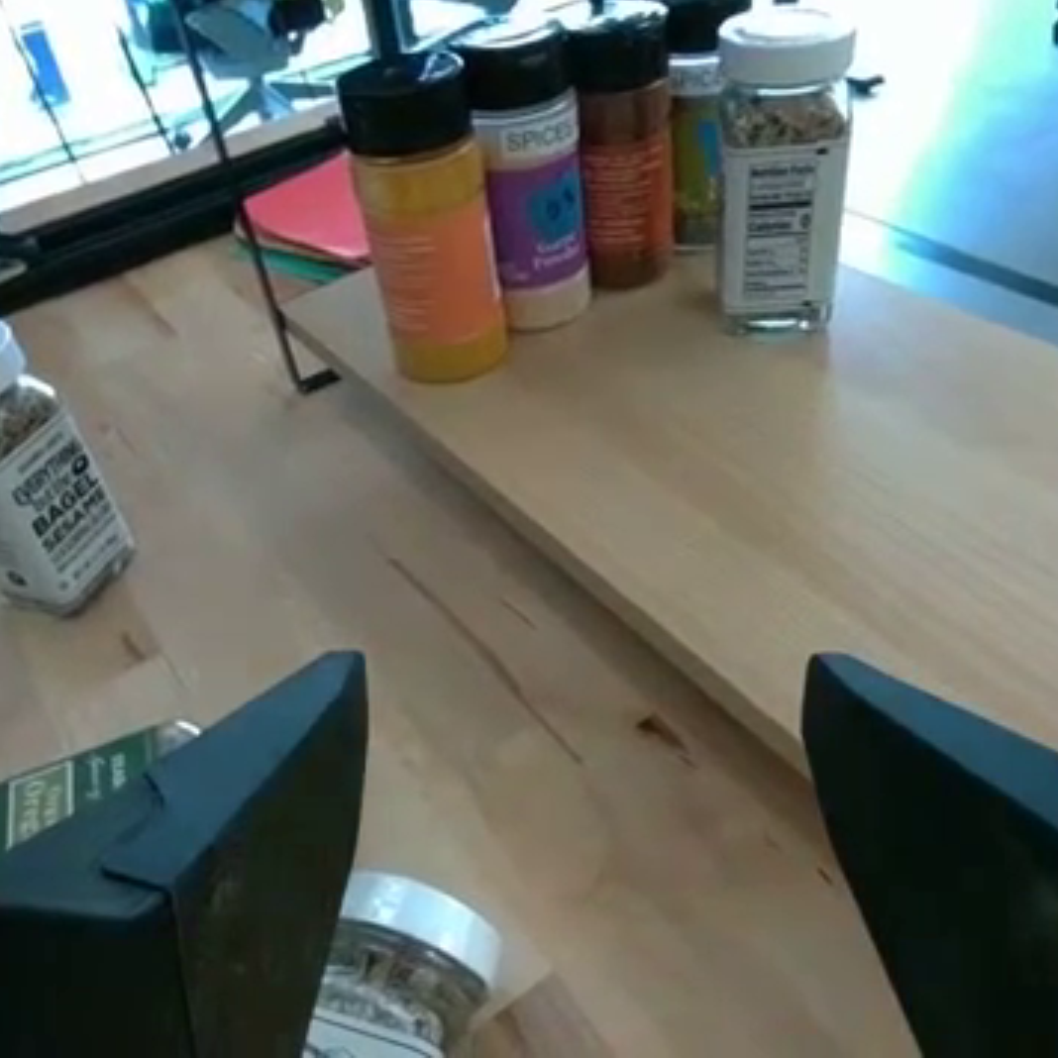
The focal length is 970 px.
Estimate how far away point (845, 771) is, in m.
0.095
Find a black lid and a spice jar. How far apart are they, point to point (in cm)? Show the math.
Black lid: pixel (402, 93), depth ~ 30.8 cm
Spice jar: pixel (786, 43), depth ~ 29.6 cm
Gap across the image ~ 12.0 cm
Depth gap = 30.8 - 29.6 = 1.2 cm
Total distance = sqrt(gap across the image**2 + depth gap**2) = sqrt(12.0**2 + 1.2**2) = 12.1 cm
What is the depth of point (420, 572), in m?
0.367
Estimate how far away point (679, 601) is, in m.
0.279
